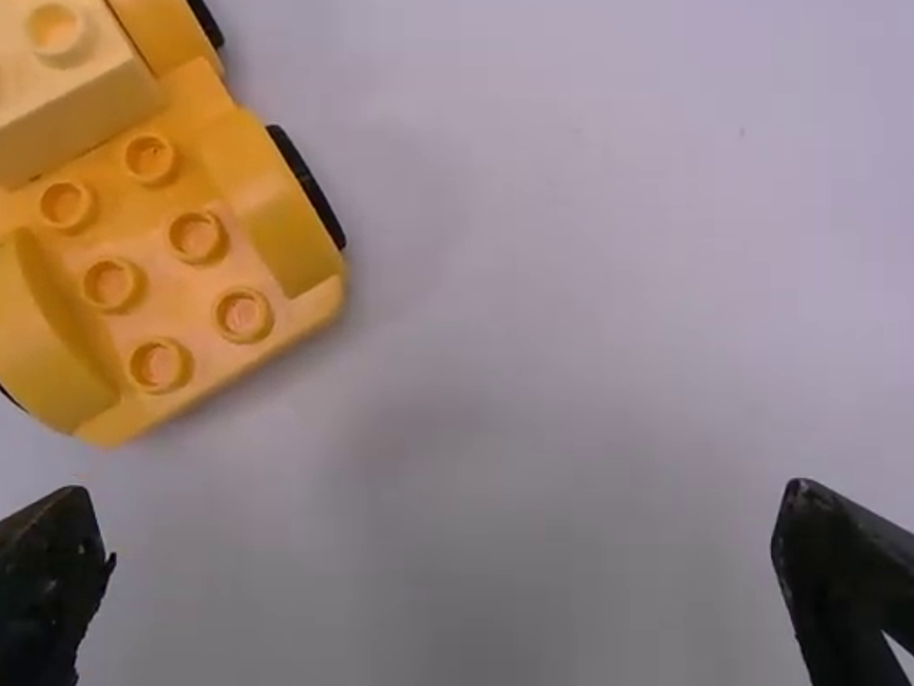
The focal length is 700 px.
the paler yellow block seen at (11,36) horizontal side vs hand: left
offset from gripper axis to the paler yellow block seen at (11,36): left: 6.6 cm, then up: 5.9 cm
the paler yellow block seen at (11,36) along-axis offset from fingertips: 4.0 cm
